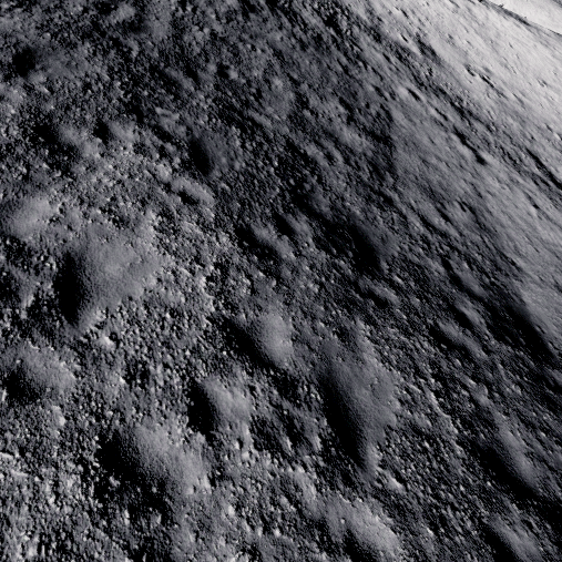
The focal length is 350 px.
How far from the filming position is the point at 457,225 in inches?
420

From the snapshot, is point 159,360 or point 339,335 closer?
point 159,360

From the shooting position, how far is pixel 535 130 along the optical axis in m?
20.2

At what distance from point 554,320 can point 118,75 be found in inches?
475

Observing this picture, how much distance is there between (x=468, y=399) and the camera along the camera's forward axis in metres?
6.19

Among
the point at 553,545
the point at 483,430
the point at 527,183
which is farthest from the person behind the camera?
the point at 527,183

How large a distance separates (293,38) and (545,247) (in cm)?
1226

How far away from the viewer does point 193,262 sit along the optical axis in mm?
5684

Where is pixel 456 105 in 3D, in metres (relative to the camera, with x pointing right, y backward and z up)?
(8.64, -18.54, 8.76)

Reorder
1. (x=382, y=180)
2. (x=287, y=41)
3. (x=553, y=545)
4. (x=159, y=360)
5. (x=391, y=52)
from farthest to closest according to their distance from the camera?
(x=391, y=52)
(x=287, y=41)
(x=382, y=180)
(x=553, y=545)
(x=159, y=360)

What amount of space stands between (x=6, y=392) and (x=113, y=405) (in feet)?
3.63

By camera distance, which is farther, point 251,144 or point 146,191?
point 251,144

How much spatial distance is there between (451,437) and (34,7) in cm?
1293

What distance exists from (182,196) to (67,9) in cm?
712

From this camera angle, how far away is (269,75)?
38.6 ft

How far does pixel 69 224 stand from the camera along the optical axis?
522 cm

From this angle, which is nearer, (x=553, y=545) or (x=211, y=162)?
(x=553, y=545)

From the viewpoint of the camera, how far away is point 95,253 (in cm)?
509

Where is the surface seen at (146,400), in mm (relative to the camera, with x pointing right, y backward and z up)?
(-1612, -4105, -1425)

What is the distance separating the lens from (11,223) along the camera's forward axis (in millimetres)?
4861

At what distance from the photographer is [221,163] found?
25.4 ft

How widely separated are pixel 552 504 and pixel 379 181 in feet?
26.4

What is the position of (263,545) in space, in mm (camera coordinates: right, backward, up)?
(-199, -3660, -2731)
